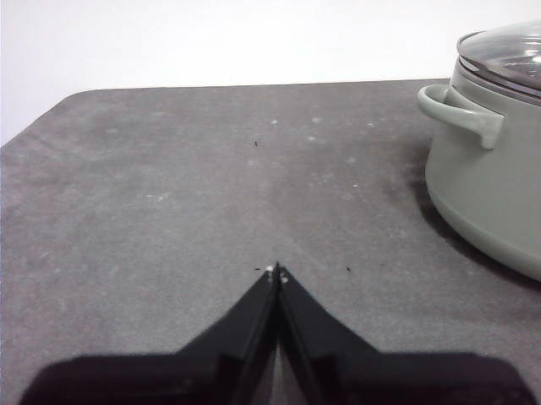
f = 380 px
What's the distance to the spot at (441,198) from the camera position, in centimetres? Round it. -> 32cm
Guess how far the spot at (123,261) is from the lens. [centimetres] Round it. -> 32cm
As seen in the photo, which lies farther from the camera: the spot at (106,298) or the spot at (166,81)? -> the spot at (166,81)
